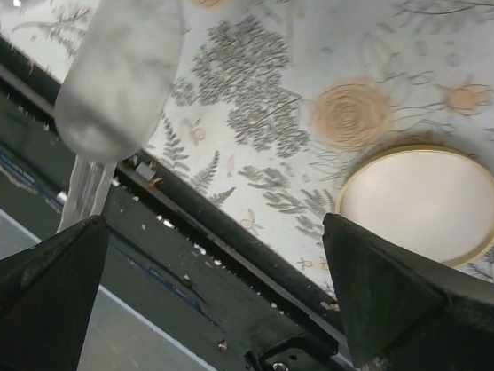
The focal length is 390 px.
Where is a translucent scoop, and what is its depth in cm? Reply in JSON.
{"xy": [114, 91], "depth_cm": 24.8}
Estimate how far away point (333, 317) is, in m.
0.312
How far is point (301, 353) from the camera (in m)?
0.313
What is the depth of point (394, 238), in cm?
23.3
